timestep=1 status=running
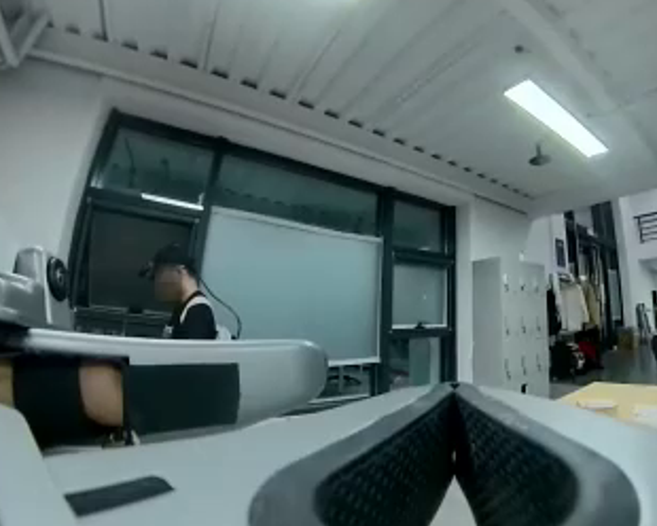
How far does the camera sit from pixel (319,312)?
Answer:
2.97 meters
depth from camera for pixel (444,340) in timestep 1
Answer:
3.47 meters
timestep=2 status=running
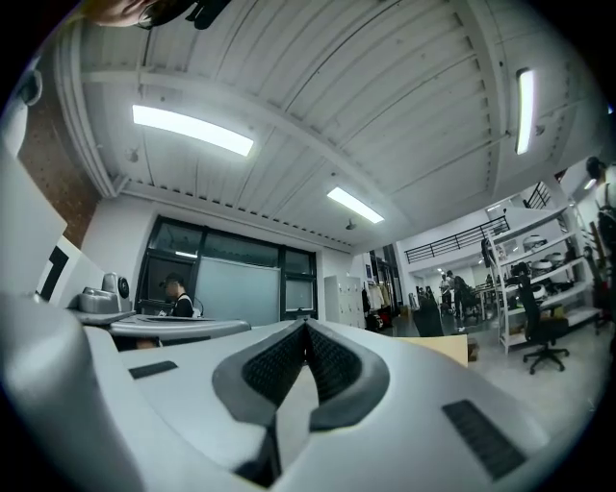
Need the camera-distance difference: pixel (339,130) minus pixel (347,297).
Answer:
-1.78 meters
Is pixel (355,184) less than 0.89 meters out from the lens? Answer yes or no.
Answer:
no
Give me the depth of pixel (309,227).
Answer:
3.18 meters
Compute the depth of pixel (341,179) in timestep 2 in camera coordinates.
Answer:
1.88 meters
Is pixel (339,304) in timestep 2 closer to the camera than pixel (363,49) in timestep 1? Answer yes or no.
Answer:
no
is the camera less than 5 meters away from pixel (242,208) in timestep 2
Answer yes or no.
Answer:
yes
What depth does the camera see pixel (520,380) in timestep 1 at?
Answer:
2.77 meters
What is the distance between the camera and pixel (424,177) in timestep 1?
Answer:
3.03 meters
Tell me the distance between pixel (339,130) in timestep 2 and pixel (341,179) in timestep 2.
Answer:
0.71 meters
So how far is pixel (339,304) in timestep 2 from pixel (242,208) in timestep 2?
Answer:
2.62 meters
